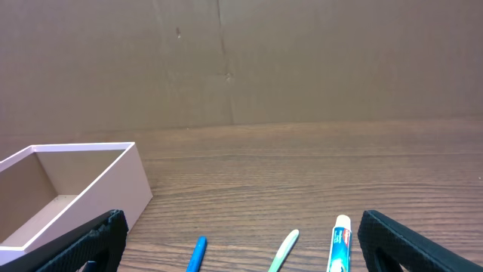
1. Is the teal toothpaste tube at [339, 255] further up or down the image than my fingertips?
down
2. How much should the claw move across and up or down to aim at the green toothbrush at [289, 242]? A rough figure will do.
59 mm to the right, then 166 mm down
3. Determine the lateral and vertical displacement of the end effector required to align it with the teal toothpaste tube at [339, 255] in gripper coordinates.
106 mm to the right, then 153 mm down
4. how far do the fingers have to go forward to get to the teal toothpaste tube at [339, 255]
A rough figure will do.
approx. 111 mm
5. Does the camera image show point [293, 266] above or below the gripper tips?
below
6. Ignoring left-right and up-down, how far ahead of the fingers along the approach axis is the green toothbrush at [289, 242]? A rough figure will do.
approx. 141 mm
